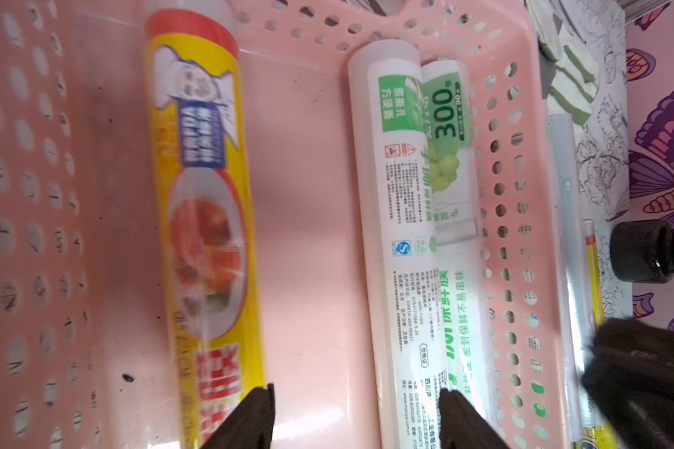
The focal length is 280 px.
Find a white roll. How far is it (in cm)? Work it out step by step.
Pixel: (400, 244)
Edge pixels: (366, 274), (437, 268)
Size in pixels = √((437 − 366)² + (274 − 268)²) = 71 px
Physical size ≈ 4.4 cm
Distance from the camera = focal length × physical size / size in pixels = 280 × 4.4 / 71 = 17.4 cm
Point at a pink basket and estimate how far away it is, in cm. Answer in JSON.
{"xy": [35, 107], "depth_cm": 9.8}
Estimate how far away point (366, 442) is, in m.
0.20
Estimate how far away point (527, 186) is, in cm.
19.0
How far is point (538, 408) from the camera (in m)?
0.19
